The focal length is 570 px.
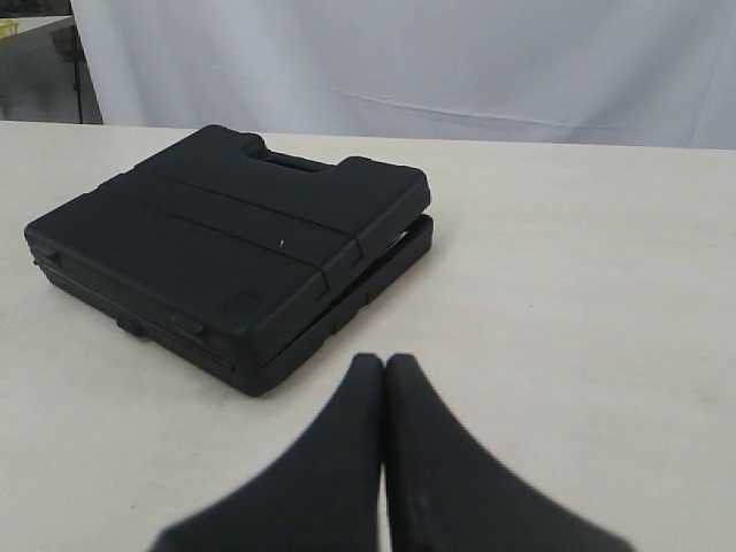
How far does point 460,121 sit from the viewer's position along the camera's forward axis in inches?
41.01

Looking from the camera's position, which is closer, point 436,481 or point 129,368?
point 436,481

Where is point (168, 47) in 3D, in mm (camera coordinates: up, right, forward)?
(410, -396, 1141)

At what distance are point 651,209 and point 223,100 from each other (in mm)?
898

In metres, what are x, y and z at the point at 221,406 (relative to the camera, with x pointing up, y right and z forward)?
(-0.097, -0.092, 0.359)

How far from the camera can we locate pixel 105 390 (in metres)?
0.38

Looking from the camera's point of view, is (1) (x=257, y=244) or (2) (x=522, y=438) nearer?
(2) (x=522, y=438)

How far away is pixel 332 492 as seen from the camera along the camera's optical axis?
0.07 meters

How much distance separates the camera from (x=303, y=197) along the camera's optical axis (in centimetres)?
45.0

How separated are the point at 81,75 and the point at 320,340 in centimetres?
203.3

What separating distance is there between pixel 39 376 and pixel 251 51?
832 mm

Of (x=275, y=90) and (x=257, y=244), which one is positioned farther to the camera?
(x=275, y=90)

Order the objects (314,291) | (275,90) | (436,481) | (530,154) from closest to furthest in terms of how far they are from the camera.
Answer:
(436,481)
(314,291)
(530,154)
(275,90)

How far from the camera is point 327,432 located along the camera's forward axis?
0.271ft

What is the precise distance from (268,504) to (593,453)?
28.5 cm

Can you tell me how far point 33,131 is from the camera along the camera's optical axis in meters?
0.88

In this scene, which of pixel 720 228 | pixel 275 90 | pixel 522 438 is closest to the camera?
pixel 522 438

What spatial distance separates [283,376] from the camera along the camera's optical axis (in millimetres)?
367

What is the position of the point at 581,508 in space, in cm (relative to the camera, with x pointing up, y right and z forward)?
(-12.4, 10.4, 27.8)

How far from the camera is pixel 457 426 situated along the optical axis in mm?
87

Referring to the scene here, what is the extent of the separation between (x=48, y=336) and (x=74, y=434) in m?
0.12

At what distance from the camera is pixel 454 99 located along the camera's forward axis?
3.351ft

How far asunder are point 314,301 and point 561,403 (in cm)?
16.4
